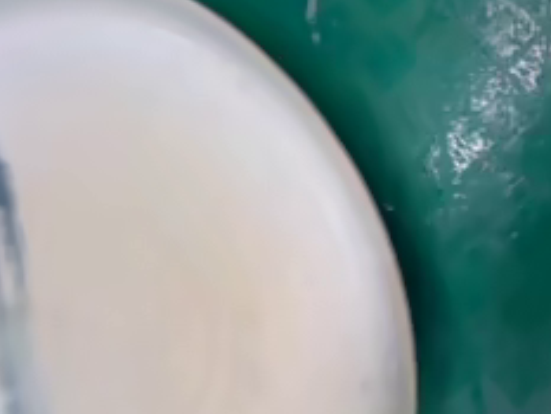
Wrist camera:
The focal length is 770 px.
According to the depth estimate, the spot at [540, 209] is 6.5 inches from the camera.
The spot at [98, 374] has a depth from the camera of 8.6 inches.
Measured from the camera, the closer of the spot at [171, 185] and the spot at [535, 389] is the spot at [535, 389].
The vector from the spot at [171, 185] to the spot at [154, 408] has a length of 2.4 inches.
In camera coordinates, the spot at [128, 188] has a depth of 8.1 inches.
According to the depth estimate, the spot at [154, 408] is 8.4 inches from the camera.
